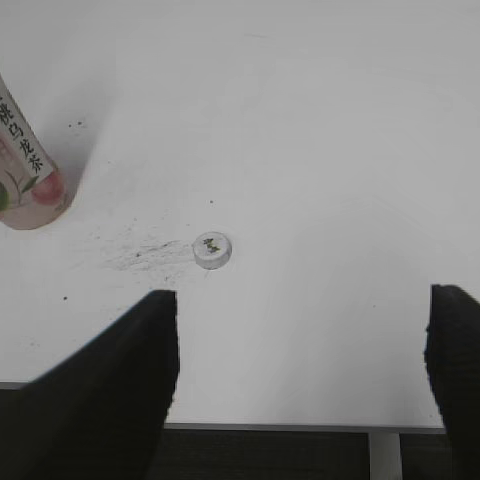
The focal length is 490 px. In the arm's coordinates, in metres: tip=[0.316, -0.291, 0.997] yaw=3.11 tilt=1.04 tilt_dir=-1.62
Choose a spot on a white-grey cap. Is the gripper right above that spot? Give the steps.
White-grey cap: pixel (211, 249)
Where the gripper would land: (286, 474)
Error right in the picture ≈ -0.061 m
Error up in the picture ≈ 0.159 m
Picture right, in the arm's axes = (cos(yaw), sin(yaw)) = (cos(3.11), sin(3.11)) = (-1.000, 0.032)
Picture up, in the arm's axes = (-sin(yaw), cos(yaw)) = (-0.032, -1.000)
Move = error right × picture right + error up × picture up = -0.061 × (-1.000, 0.032) + 0.159 × (-0.032, -1.000) = (0.056, -0.161) m
New position = tip + move = (0.316, -0.291) + (0.056, -0.161) = (0.372, -0.452) m
Distance to move = √(0.056² + (-0.161)²) = 0.170 m
Lined up (within 0.02 m)? 0.170 ≥ 0.02, so no
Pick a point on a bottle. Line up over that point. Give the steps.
Bottle: pixel (26, 192)
Where the gripper would land: (286, 474)
Error right in the picture ≈ -0.205 m
Error up in the picture ≈ 0.197 m
Picture right, in the arm's axes = (cos(yaw), sin(yaw)) = (cos(3.11), sin(3.11)) = (-1.000, 0.032)
Picture up, in the arm's axes = (-sin(yaw), cos(yaw)) = (-0.032, -1.000)
Move = error right × picture right + error up × picture up = -0.205 × (-1.000, 0.032) + 0.197 × (-0.032, -1.000) = (0.199, -0.204) m
New position = tip + move = (0.316, -0.291) + (0.199, -0.204) = (0.515, -0.495) m
Distance to move = √(0.199² + (-0.204)²) = 0.285 m
Lined up before the move (within 0.02 m)? 0.285 ≥ 0.02, so no
